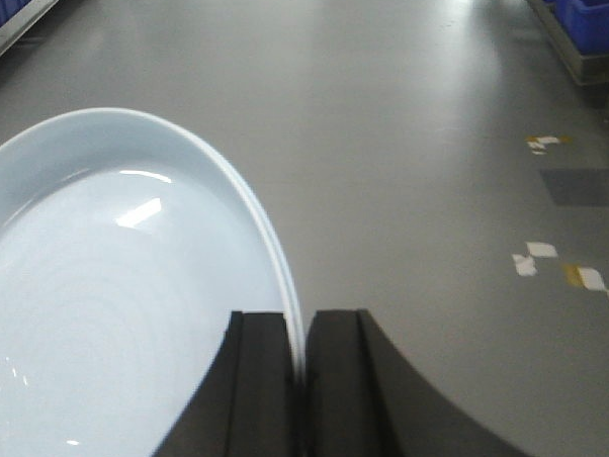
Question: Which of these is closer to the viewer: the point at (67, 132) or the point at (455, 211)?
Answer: The point at (67, 132)

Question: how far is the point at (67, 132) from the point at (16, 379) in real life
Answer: 8.3 cm

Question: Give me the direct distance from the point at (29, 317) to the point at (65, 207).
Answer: 3.9 cm

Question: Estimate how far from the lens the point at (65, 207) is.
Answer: 17.5 cm

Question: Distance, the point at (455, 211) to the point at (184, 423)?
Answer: 141.6 cm

